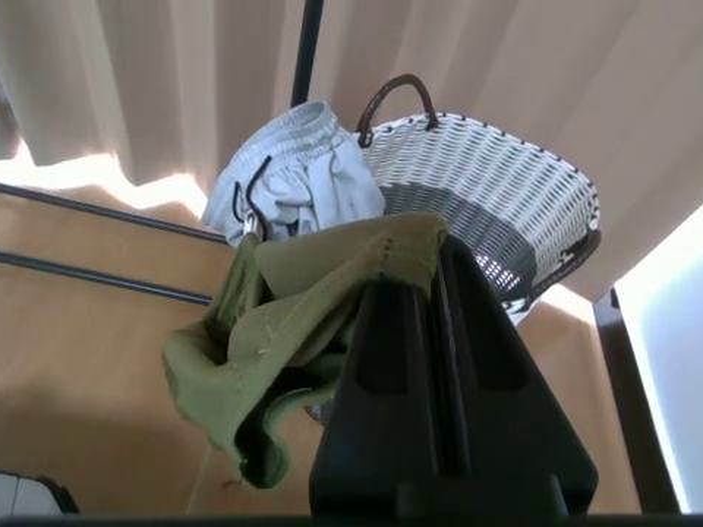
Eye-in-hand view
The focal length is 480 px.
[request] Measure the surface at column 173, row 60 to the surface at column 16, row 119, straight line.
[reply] About 35 cm.
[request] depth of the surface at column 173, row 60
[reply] 91 cm from the camera.
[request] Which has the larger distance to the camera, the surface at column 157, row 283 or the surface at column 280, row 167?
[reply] The surface at column 157, row 283 is further away.
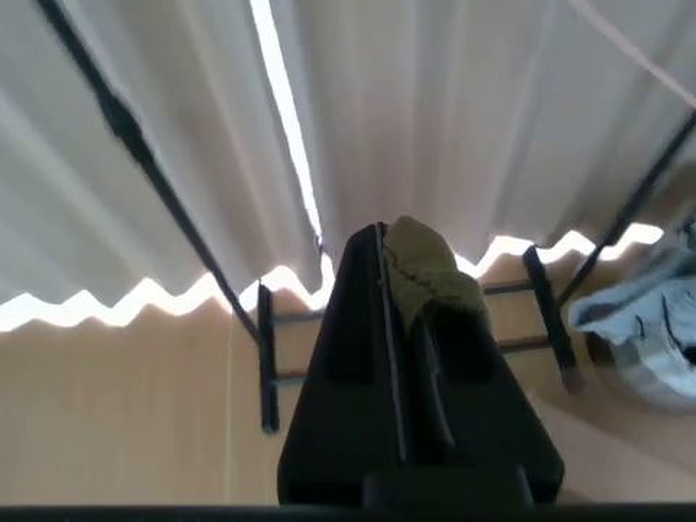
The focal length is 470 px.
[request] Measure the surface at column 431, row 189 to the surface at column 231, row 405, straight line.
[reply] About 73 cm.
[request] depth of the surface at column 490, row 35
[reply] 73 cm from the camera.
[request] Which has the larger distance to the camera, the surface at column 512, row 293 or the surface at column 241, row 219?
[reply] The surface at column 512, row 293 is further away.
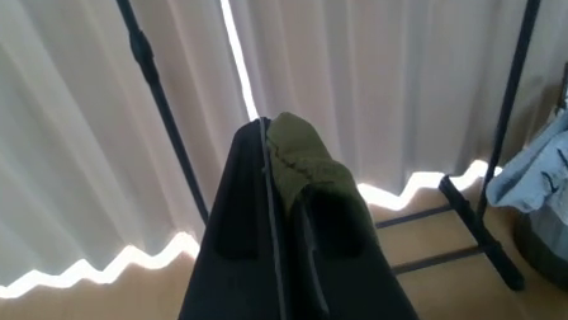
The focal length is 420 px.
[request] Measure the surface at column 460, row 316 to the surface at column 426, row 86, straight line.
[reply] About 61 cm.
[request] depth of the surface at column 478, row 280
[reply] 119 cm from the camera.
